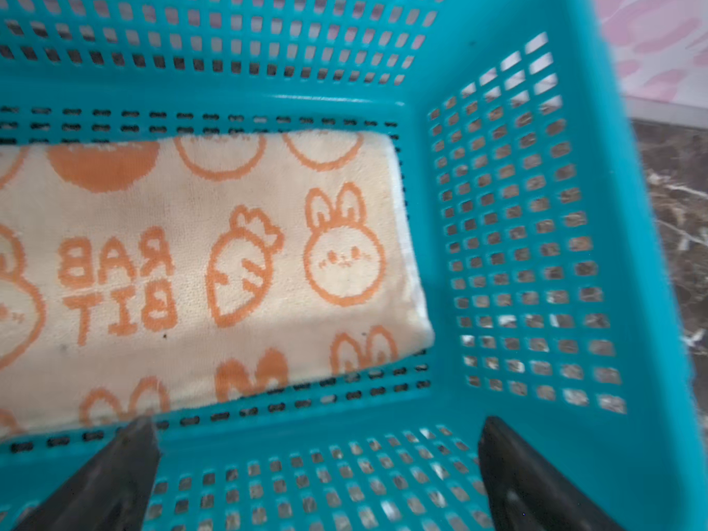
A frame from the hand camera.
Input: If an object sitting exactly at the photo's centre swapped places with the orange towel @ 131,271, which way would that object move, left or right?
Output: left
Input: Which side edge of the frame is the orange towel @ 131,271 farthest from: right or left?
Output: right
